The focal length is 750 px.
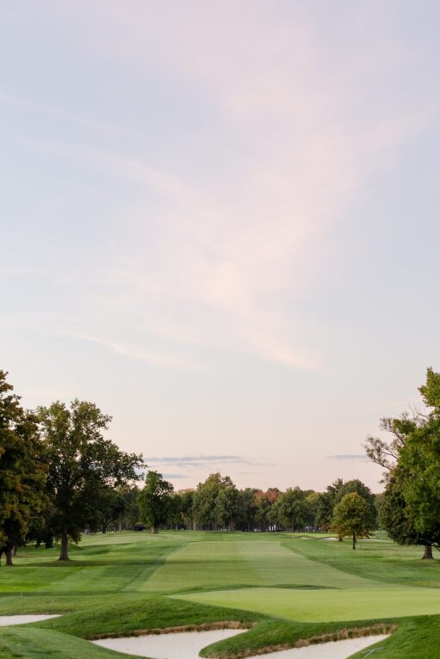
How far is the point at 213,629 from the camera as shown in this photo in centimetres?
2570

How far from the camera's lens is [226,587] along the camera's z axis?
45106mm

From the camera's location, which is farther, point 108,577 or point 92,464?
point 92,464

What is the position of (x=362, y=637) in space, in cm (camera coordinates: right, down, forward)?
(399, 866, 2107)

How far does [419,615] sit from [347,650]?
99.3 inches

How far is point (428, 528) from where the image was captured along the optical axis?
65282 mm

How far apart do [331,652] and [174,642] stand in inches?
255

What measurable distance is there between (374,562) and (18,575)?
103 ft

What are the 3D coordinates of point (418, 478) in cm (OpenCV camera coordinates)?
(1530, 1151, 5753)

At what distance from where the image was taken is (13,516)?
4779 cm

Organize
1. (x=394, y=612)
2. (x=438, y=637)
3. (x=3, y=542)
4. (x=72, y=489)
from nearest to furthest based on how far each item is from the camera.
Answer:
(x=438, y=637)
(x=394, y=612)
(x=3, y=542)
(x=72, y=489)

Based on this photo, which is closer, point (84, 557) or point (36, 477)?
point (36, 477)

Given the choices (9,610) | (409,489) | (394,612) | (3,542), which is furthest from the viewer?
(409,489)

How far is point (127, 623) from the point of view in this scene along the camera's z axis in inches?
1050

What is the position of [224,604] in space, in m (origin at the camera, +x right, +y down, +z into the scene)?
(0.17, 10.94, 29.80)

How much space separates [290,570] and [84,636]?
3484cm

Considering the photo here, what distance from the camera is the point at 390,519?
239ft

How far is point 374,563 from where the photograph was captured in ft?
215

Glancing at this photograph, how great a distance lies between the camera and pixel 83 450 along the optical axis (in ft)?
226

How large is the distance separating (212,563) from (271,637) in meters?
45.8

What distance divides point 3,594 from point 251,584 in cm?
1493

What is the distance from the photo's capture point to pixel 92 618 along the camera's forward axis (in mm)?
27581

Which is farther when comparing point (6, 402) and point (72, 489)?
point (72, 489)
